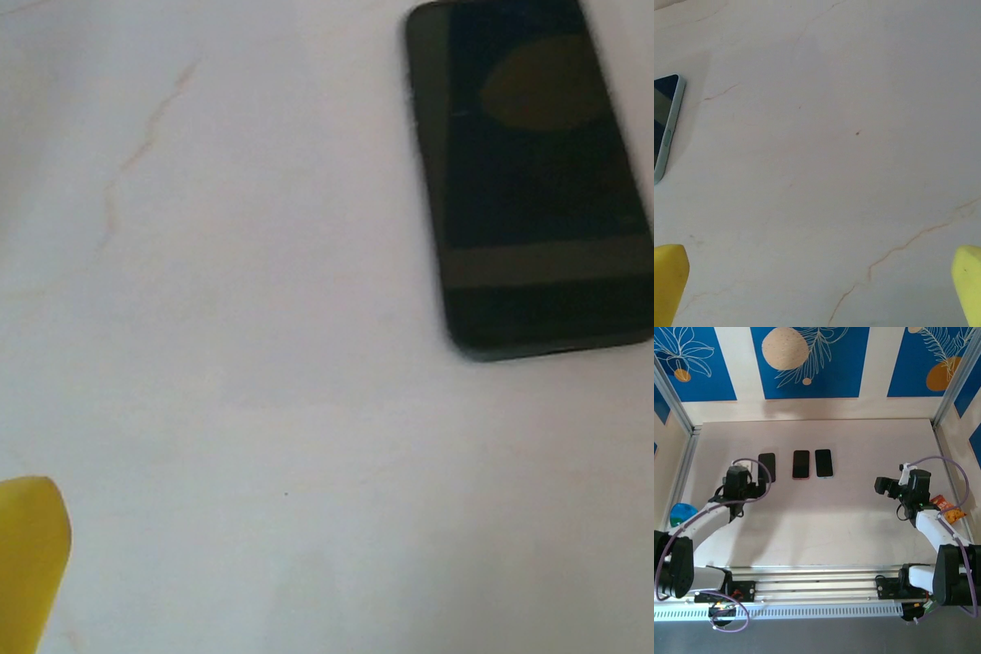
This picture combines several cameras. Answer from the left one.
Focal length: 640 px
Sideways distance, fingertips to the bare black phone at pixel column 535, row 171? Looks like 5.5 cm right.
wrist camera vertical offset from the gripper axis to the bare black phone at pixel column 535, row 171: Should be 0.6 cm up.
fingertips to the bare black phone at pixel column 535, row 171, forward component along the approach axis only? 15.0 cm.
